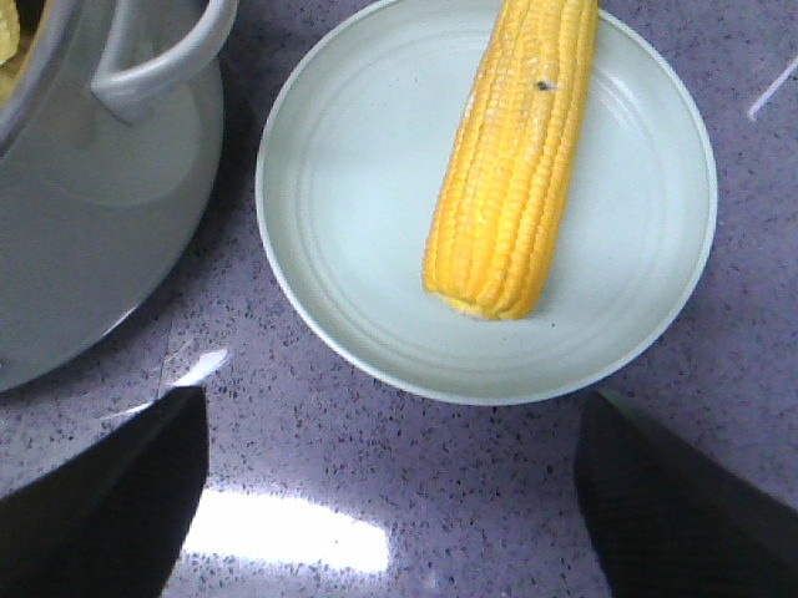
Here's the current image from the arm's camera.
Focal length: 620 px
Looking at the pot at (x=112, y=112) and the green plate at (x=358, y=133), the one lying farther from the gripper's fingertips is the green plate.
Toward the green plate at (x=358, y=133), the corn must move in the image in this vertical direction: up.
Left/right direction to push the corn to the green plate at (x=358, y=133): left.
